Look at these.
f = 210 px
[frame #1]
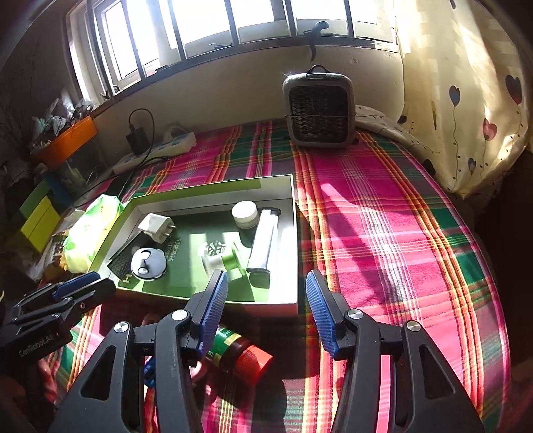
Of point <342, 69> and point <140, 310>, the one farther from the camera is point <342, 69>.
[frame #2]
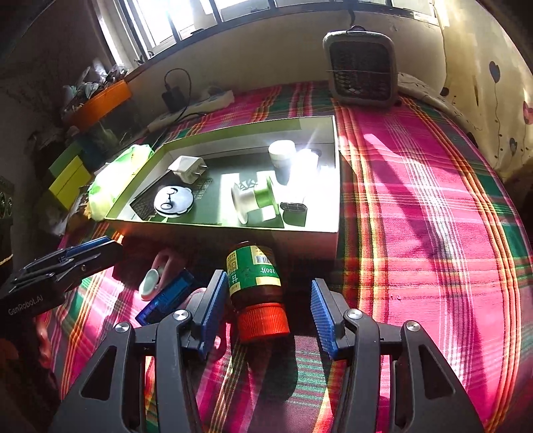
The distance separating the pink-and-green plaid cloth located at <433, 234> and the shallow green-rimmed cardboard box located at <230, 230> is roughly 15.2 cm.
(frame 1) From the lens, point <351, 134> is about 29.9 cm away.
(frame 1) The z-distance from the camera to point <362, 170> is 27.5 cm.
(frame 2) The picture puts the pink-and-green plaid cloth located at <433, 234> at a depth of 11.9 cm.
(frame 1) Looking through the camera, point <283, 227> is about 21.8 cm away.
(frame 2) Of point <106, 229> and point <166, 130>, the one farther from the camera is point <166, 130>.
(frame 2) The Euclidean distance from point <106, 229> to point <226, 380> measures 26.7 cm.
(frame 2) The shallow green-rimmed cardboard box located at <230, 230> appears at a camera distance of 12.7 cm.
